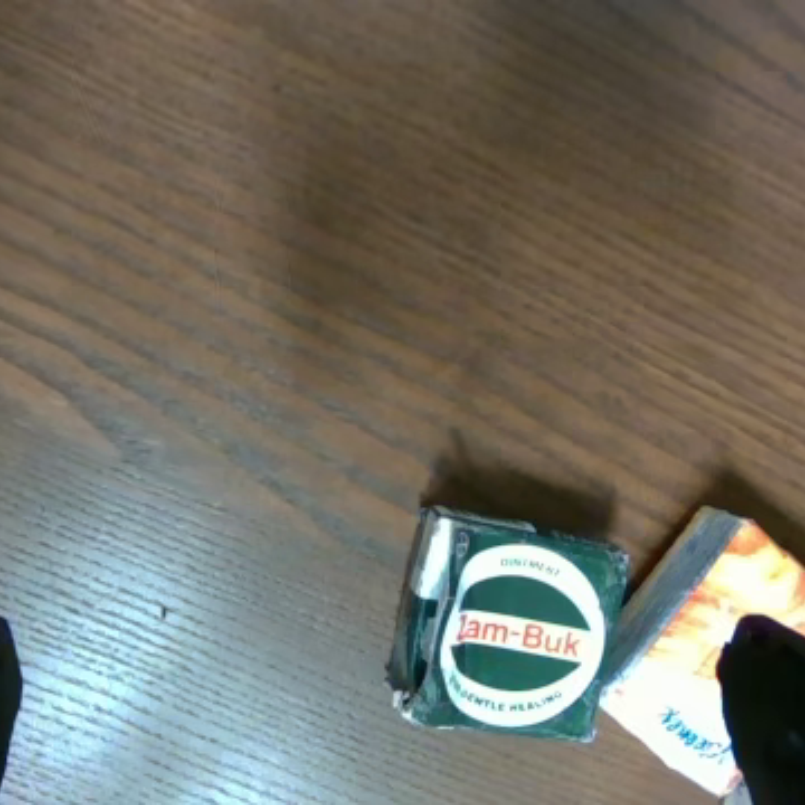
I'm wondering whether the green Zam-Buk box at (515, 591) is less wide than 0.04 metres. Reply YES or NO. NO
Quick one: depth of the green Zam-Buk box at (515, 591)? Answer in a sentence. Its depth is about 0.214 metres.
